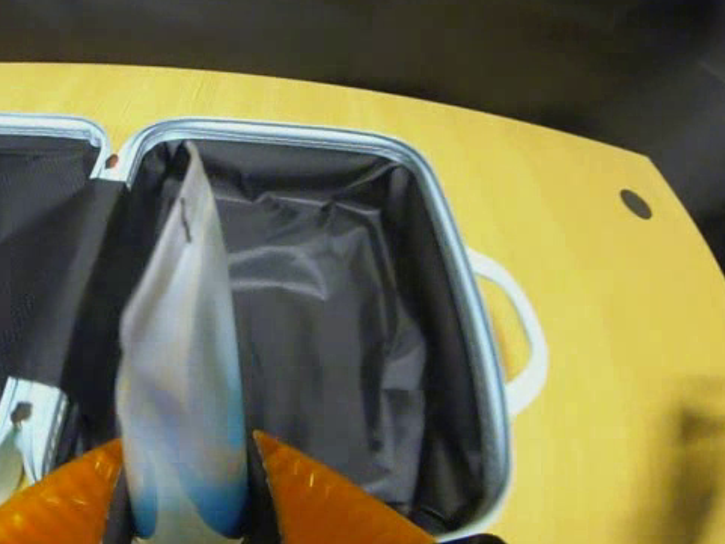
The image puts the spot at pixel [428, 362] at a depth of 29 cm.
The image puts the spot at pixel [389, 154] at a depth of 37 cm.
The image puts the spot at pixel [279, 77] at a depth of 52 cm.
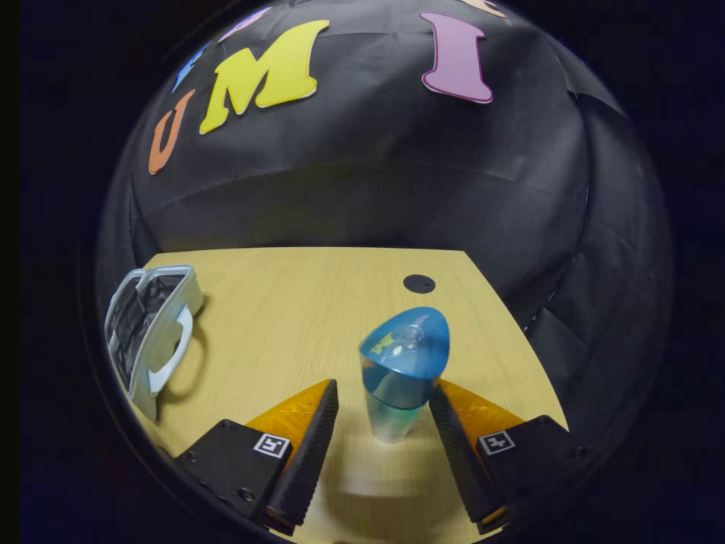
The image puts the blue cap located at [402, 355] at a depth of 10 cm.
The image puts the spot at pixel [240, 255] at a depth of 55 cm.
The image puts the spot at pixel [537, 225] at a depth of 55 cm.
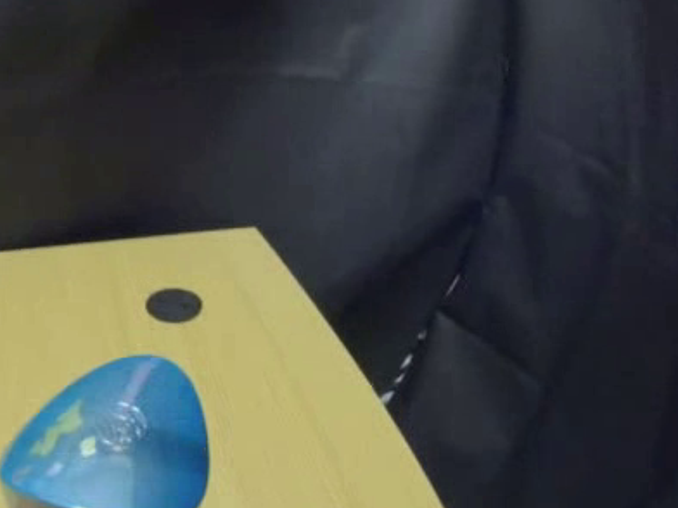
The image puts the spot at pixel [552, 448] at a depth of 88 cm.
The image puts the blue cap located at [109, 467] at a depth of 8 cm.
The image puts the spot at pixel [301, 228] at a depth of 79 cm.
